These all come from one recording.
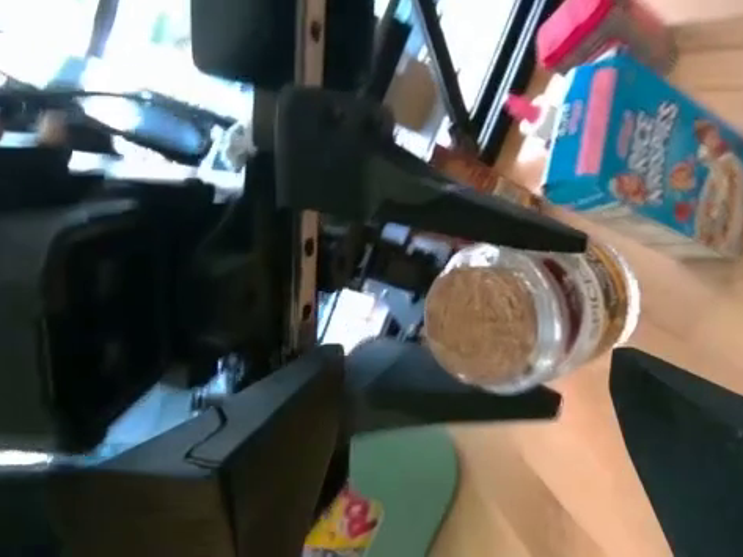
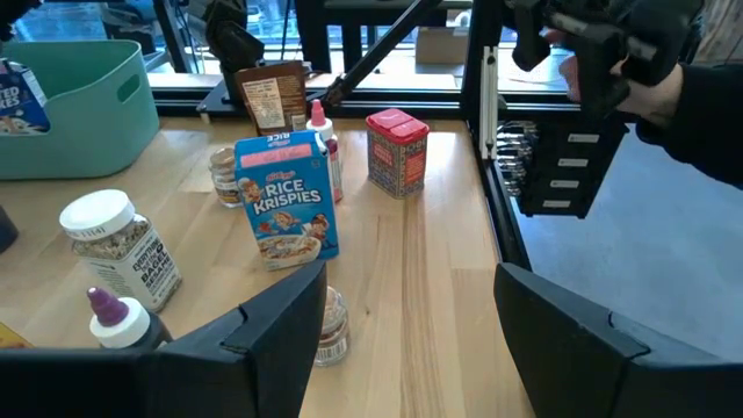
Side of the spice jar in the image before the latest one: right.
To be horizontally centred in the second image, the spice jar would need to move right.
